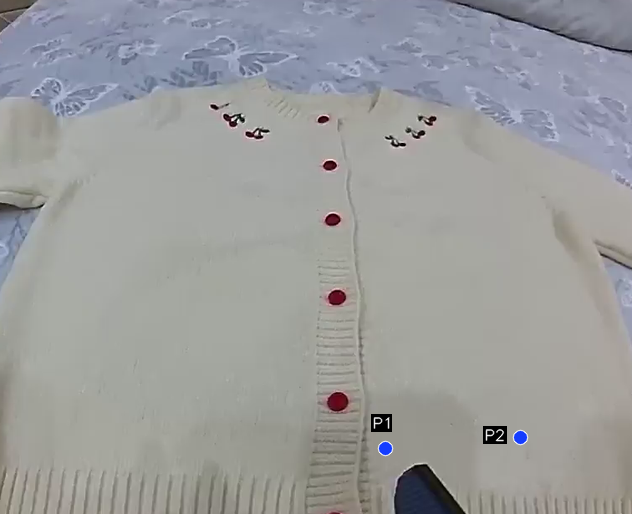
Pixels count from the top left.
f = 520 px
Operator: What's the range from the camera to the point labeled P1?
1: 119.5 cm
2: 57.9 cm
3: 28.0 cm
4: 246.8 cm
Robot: 3
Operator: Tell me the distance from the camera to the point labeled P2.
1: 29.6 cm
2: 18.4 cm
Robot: 1
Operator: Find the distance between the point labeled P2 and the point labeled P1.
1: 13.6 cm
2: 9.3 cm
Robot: 2
